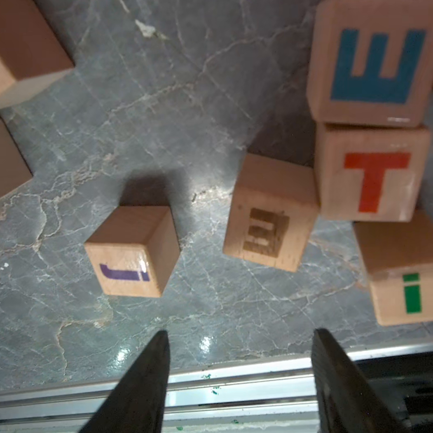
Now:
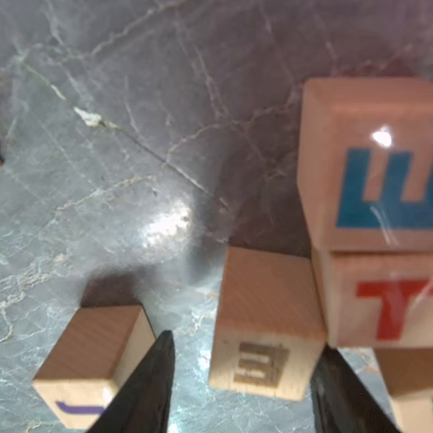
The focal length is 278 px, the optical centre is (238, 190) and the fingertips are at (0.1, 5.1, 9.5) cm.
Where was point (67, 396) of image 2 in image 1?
[110, 260]
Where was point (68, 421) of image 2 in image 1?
[106, 287]
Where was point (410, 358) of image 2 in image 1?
[386, 245]
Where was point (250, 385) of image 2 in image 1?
[256, 253]
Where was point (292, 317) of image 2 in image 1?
[293, 192]
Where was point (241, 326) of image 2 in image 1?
[253, 193]
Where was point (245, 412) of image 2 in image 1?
[247, 323]
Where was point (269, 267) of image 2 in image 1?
[277, 167]
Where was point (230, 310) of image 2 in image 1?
[245, 182]
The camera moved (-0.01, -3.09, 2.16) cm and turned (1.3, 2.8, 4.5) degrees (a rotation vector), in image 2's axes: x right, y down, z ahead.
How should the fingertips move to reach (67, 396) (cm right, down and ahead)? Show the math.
Match in image 1: (110, 260)
Lens distortion: small
Corrected for the turn = (110, 260) rotated by (-1.3, -2.8, -4.5) degrees = (99, 279)
Parallax in y = 279 - 396 = -117 px
Pixels from centre = 279 - 190 = 89 px
Depth = (focal length × move down - pixels from centre × move ahead) / parallax = (278 × (-3.09) - 89 × 2.16) / (-117) = (-859.02 - 192.24) / (-117) = -1051.26 / (-117) = 9.0 cm
Right of the camera ≈ -5.5 cm
Down from the camera ≈ 6.2 cm
From the fingertips = (right, down, depth) - fingertips = (-5.5, 6.2, 9.0) - (0.1, 5.1, 9.5) = (-5.6, 1.1, -0.5) cm
If I closed now, would that point be between the fingertips? no
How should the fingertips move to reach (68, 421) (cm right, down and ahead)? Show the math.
Match in image 1: (106, 287)
Lens distortion: small
Corrected for the turn = (106, 287) rotated by (-1.3, -2.8, -4.5) degrees = (96, 308)
Parallax in y = 308 - 421 = -113 px
Pixels from centre = 308 - 190 = 118 px
Depth = (focal length × move down - pixels from centre × move ahead) / parallax = (278 × (-3.09) - 118 × 2.16) / (-113) = (-859.02 - 254.88) / (-113) = -1113.9 / (-113) = 9.9 cm
Right of the camera ≈ -6.0 cm
Down from the camera ≈ 7.7 cm
From the fingertips = (right, down, depth) - fingertips = (-6.0, 7.7, 9.9) - (0.1, 5.1, 9.5) = (-6.1, 2.6, 0.4) cm
If I closed now, would that point be between the fingertips? no
